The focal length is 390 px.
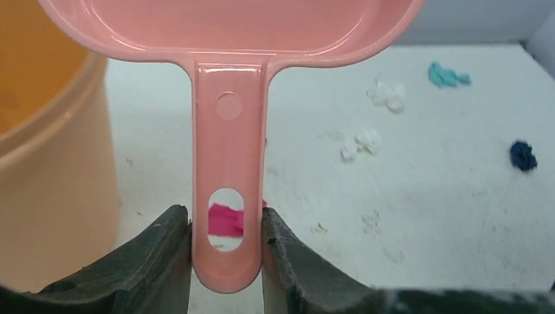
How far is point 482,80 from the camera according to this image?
2.451ft

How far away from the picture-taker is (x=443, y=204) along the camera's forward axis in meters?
0.538

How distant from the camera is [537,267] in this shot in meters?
0.505

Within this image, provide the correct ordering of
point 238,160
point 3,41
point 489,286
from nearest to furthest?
1. point 238,160
2. point 3,41
3. point 489,286

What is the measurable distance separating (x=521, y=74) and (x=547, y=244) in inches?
15.40

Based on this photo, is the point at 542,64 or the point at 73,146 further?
the point at 542,64

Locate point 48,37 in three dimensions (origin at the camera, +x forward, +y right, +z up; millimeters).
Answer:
(308, -192, 101)

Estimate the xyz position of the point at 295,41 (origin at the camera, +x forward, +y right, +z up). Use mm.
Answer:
(154, 7, 45)

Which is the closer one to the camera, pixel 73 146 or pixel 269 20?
pixel 269 20

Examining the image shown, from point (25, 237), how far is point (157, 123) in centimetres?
30.6

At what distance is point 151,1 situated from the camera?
0.471 feet

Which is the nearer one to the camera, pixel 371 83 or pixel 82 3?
pixel 82 3

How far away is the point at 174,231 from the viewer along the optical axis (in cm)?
11.2

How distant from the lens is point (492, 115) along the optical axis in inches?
26.97

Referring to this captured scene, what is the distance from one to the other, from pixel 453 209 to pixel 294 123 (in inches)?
9.52

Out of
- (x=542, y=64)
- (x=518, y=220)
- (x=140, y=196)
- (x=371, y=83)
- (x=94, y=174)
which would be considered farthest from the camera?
(x=542, y=64)

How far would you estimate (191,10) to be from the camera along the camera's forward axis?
0.146 metres

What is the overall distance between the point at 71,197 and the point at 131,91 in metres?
0.331

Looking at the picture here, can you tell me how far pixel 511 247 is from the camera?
1.694ft

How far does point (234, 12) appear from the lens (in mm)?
149

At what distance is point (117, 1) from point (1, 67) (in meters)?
0.282

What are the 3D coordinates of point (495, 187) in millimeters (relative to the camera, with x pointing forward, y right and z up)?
(579, 307, -44)

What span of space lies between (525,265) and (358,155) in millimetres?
243
